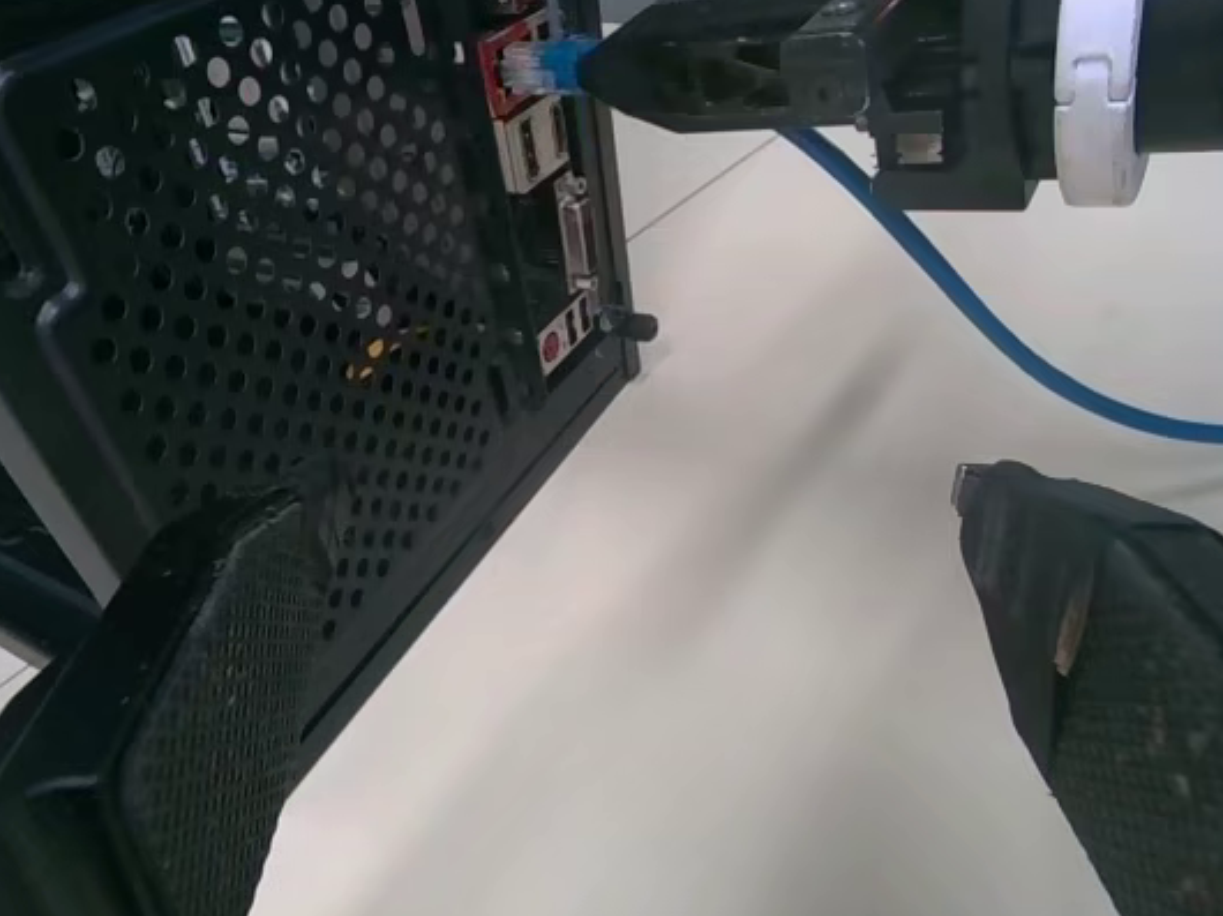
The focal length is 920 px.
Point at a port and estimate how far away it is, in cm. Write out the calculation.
Location: (534, 155)
Edges: (527, 108), (540, 181)
Span in the image = sqrt((540 - 527)^2 + (181 - 108)^2) = 74 px
Real span ≈ 2.0 cm
Distance = focal length * real span / span in the image = 920 * 2.0 / 74 = 24.9 cm
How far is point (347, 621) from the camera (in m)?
0.224
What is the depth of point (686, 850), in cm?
19.3
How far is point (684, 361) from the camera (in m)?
0.337
